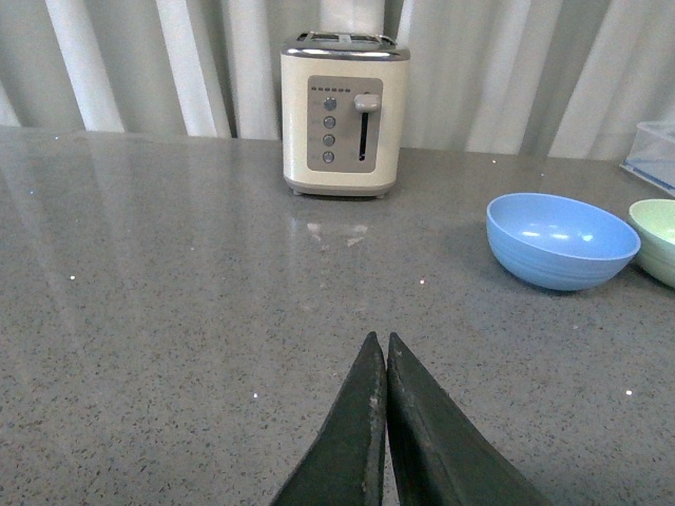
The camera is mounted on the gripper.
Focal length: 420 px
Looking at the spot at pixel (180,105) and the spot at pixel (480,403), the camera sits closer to the spot at pixel (480,403).
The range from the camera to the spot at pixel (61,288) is 36.9 centimetres.
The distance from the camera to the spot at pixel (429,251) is 45.3 centimetres.
